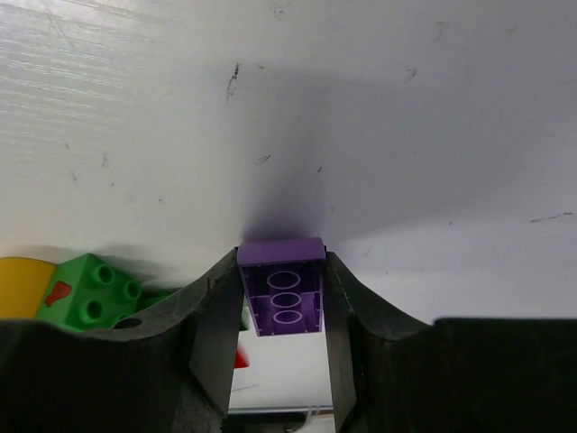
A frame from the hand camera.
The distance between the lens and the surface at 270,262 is 0.126 meters.
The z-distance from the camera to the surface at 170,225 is 0.139 meters.
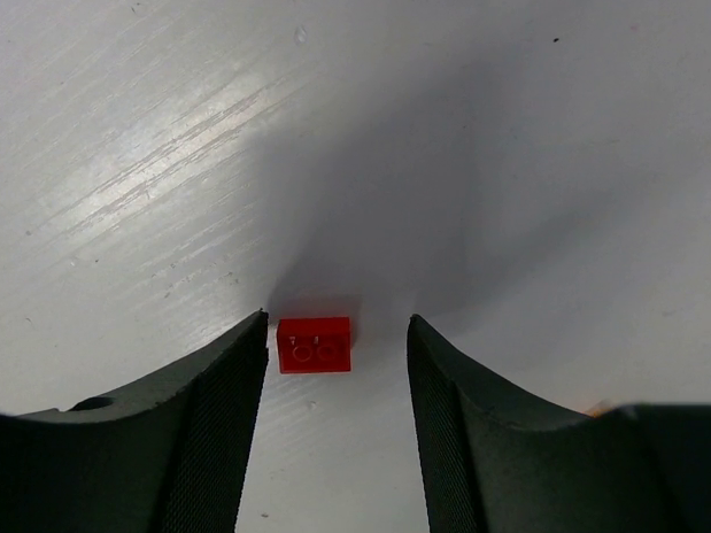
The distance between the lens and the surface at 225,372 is 0.102 meters.
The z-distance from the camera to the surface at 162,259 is 0.144 meters.
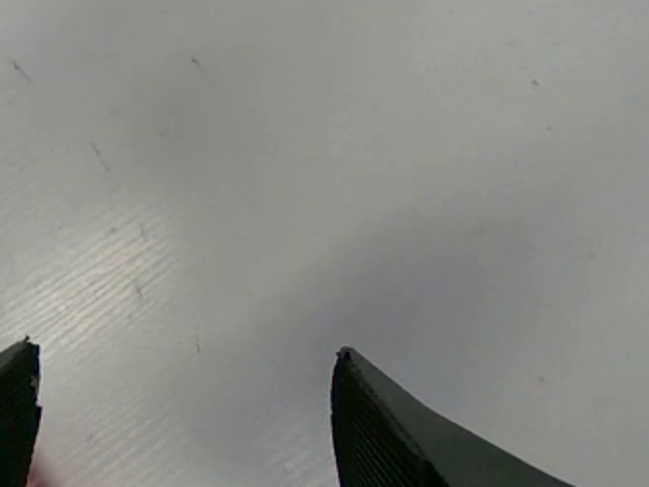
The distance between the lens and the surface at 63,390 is 0.346 meters.
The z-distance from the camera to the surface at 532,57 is 0.391 meters.
